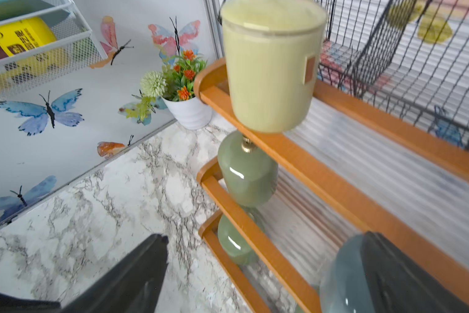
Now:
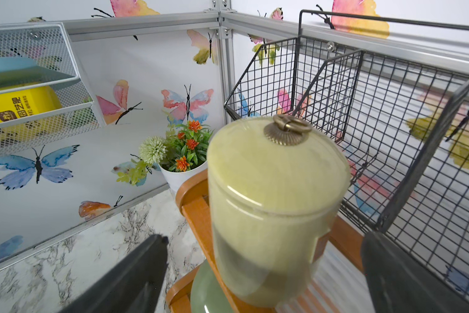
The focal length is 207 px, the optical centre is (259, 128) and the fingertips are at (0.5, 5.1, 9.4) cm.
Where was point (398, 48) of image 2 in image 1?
out of view
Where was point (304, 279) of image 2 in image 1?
[301, 106]
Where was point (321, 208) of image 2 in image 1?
[308, 29]
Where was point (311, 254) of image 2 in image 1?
[303, 73]
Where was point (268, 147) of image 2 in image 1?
out of view
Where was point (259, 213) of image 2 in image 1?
[266, 36]
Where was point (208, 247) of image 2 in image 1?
[228, 110]
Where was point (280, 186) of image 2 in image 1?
[279, 17]
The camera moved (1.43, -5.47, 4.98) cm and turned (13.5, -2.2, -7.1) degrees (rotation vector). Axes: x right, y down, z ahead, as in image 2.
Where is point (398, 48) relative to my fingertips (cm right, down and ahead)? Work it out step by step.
In image 1: out of view, so can't triangulate
Depth by eye ≈ 23.5 cm
Right of the camera ≈ 15.7 cm
Down from the camera ≈ -8.5 cm
From the fingertips = (right, down, depth) − fingertips = (15.7, -8.5, 23.5) − (0.5, 5.1, 9.4) = (15.2, -13.6, 14.1) cm
Is that point where the fingertips would close? no
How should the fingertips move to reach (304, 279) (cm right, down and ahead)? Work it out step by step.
In image 1: (301, 106)
Lens distortion: small, but non-square pixels can throw off triangulation
Depth by eye ≈ 11.3 cm
Right of the camera ≈ 2.5 cm
Down from the camera ≈ 7.7 cm
From the fingertips = (right, down, depth) − fingertips = (2.5, 7.7, 11.3) − (0.5, 5.1, 9.4) = (2.0, 2.6, 1.9) cm
Is that point where the fingertips would close? no
